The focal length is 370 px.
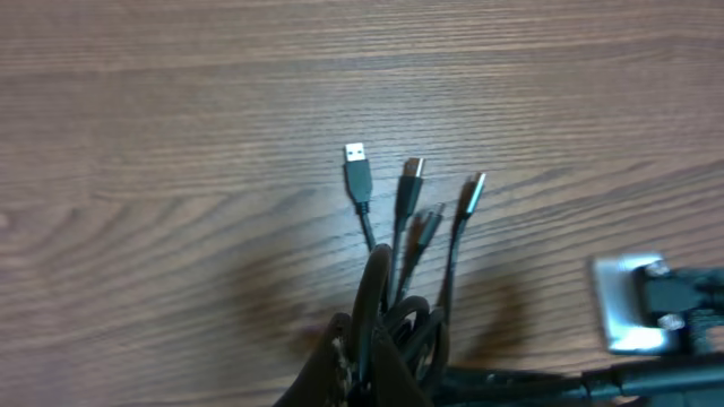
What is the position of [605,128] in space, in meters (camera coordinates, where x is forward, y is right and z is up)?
(0.277, 0.185, 0.058)

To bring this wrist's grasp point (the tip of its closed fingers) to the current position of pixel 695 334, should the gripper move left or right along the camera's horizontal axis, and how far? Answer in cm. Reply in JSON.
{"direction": "right", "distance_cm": 11.8}

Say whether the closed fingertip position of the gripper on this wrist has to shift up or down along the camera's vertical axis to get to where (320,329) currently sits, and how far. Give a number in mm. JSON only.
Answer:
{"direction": "down", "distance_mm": 46}

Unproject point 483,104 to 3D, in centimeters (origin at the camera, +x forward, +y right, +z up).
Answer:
(26.7, 8.8, 7.3)

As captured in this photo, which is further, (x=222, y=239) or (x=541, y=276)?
(x=541, y=276)

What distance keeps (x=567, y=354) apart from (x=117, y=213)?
1.026 feet

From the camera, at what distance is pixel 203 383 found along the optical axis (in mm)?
223

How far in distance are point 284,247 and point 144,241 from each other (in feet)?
0.285

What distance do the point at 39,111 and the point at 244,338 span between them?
7.65 inches

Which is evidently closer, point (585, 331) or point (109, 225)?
point (109, 225)

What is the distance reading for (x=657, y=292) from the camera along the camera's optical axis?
0.438 ft

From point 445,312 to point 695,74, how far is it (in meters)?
0.280

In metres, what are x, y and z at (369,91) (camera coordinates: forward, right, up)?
(0.258, 0.004, 0.080)

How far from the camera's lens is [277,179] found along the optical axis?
243mm

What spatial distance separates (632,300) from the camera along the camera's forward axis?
13.9 centimetres

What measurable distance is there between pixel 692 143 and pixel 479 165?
179mm

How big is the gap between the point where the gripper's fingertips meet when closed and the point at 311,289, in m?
0.147

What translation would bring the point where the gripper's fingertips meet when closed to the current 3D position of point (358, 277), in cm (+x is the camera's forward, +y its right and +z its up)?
(14.7, -0.2, -1.4)

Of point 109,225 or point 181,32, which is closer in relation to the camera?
point 109,225

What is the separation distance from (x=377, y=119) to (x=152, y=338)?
201 mm

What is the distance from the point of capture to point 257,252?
236 millimetres

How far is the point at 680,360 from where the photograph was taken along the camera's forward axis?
12.8 centimetres

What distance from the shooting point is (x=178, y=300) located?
227mm

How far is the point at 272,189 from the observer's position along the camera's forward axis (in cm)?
24.2

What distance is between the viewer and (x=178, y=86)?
243 millimetres
